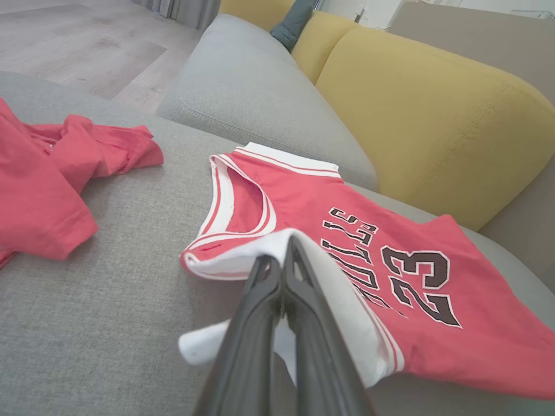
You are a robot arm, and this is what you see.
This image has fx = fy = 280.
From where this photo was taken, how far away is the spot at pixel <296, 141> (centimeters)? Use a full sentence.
From the viewpoint of this photo, the spot at pixel <296, 141> is 65.1 centimeters away.
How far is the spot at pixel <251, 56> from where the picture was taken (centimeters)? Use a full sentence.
The estimated depth of the spot at pixel <251, 56> from the camera is 111.6 centimeters.
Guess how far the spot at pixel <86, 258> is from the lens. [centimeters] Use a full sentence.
The camera sees the spot at pixel <86, 258> at a depth of 18.5 centimeters.
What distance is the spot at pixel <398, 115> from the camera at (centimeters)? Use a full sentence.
The spot at pixel <398, 115> is at a depth of 82.1 centimeters.
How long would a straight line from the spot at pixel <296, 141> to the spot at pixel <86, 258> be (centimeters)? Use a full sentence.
As the crow flies, the spot at pixel <296, 141> to the spot at pixel <86, 258> is 53.0 centimeters.
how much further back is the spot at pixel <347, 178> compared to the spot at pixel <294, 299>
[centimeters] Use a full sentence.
The difference in camera distance, the spot at pixel <347, 178> minus the spot at pixel <294, 299>, is 62.8 centimeters.
